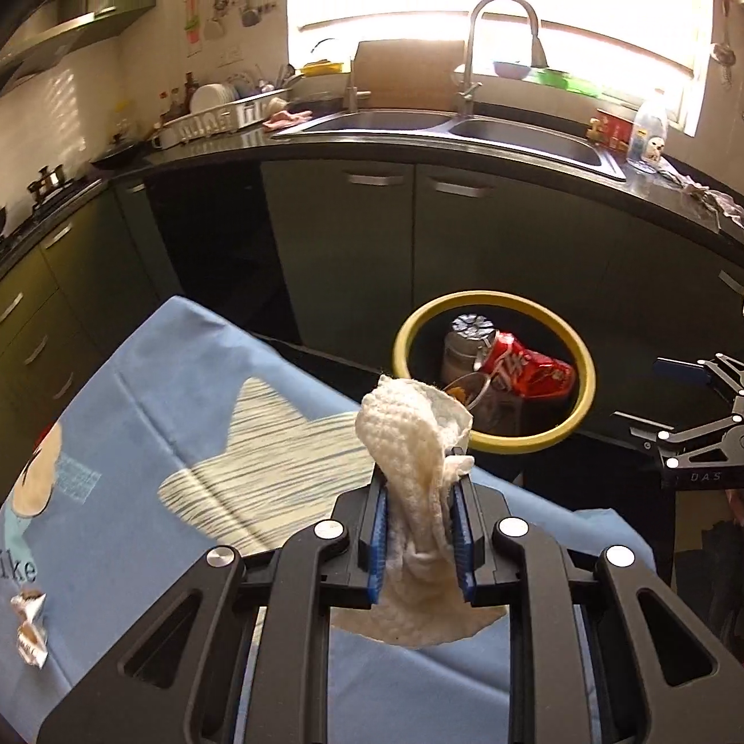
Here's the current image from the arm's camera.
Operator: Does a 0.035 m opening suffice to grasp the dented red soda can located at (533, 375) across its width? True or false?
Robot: false
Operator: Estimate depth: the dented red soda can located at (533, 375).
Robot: Maybe 0.380 m.
